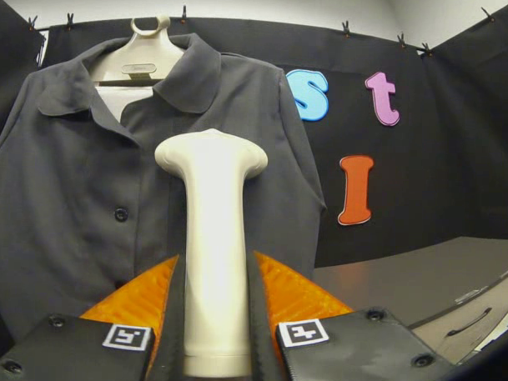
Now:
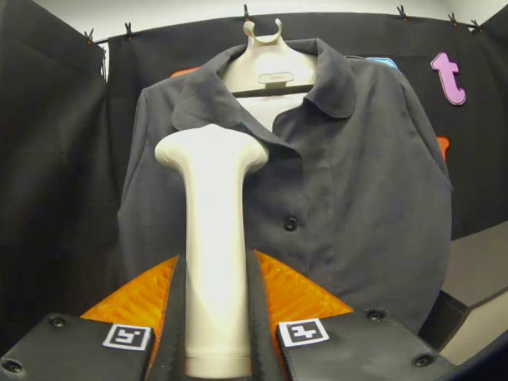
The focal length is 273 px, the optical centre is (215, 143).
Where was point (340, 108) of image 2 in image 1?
[195, 104]
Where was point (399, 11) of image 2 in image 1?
[343, 26]
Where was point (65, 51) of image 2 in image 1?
[4, 35]
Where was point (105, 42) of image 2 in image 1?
[46, 30]
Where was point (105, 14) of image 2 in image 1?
[51, 4]
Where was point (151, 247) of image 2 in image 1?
[3, 220]
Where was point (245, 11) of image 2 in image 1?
[184, 12]
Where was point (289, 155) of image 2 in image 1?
[128, 145]
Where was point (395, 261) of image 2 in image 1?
hidden
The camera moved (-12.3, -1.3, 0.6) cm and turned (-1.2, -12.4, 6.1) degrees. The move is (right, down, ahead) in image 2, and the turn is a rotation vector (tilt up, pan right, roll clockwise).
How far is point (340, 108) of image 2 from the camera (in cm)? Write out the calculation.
In image 1: (195, 104)
Lens distortion: too large to triangulate
Estimated depth ≈ 32.6 cm
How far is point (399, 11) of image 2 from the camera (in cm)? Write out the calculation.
In image 1: (343, 26)
Lens distortion: too large to triangulate
Estimated depth ≈ 101.8 cm
